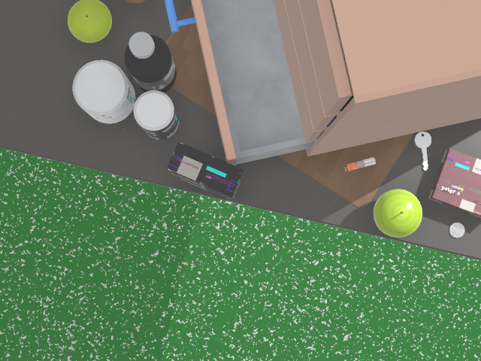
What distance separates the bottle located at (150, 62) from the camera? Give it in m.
1.32
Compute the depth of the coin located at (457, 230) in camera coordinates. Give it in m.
1.49
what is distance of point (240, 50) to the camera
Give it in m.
1.49
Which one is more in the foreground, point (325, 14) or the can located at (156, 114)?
point (325, 14)
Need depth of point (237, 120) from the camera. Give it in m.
1.49
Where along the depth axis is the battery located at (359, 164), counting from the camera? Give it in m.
1.48
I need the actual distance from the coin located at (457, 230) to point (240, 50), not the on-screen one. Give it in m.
0.40
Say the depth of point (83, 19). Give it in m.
1.45
